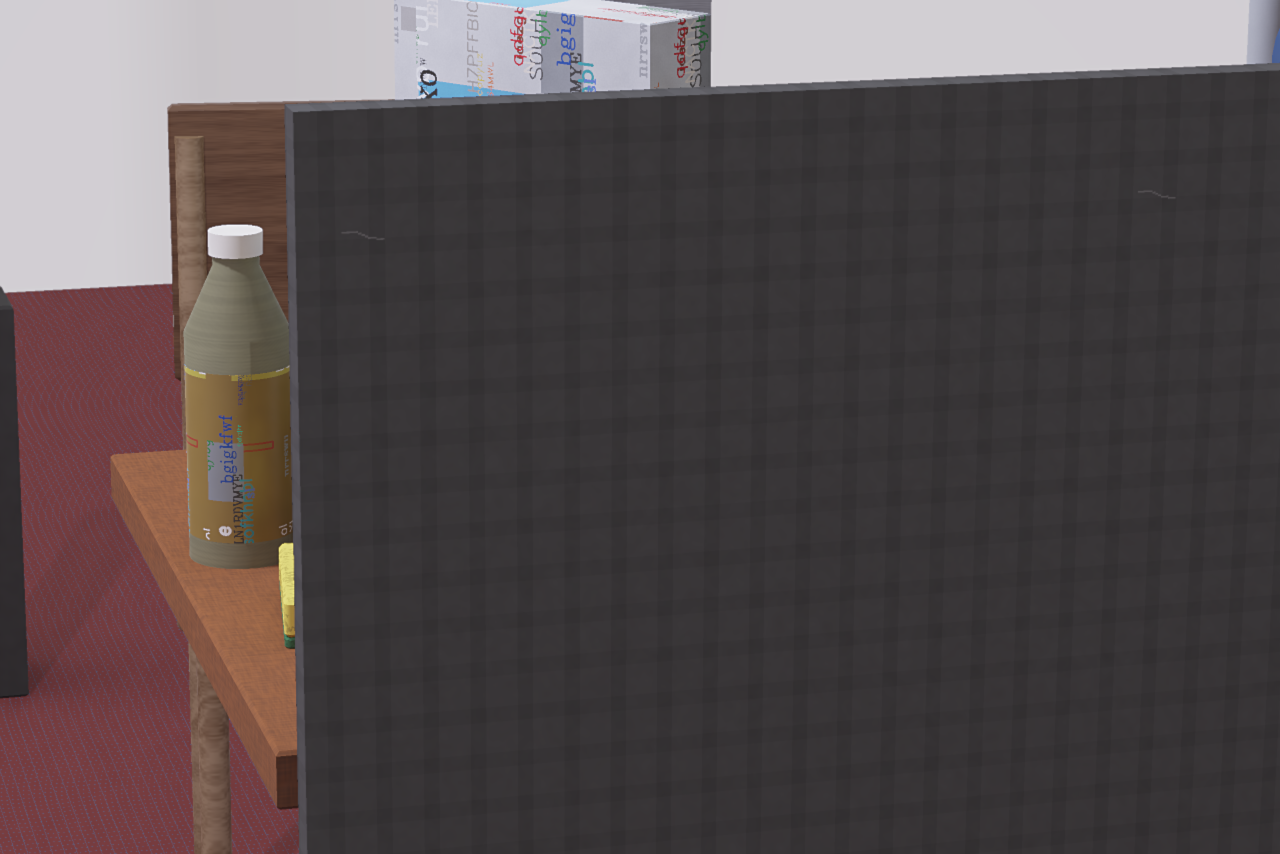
I'm trying to figure out if pixel column 782, row 355 or pixel column 219, row 486 is closer to the camera. Which? Answer in JSON.
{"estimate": "pixel column 782, row 355"}
which of the bottle at column 237, row 410 and pixel column 289, row 107 does the camera see from farther away
Answer in JSON.
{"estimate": "bottle at column 237, row 410"}
I'm trying to tell which is farther from the camera, pixel column 957, row 127 or pixel column 229, row 335. Answer in JSON.
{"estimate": "pixel column 229, row 335"}
Given 5 m, is pixel column 280, row 559 nearer the camera than that? Answer in JSON.
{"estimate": true}
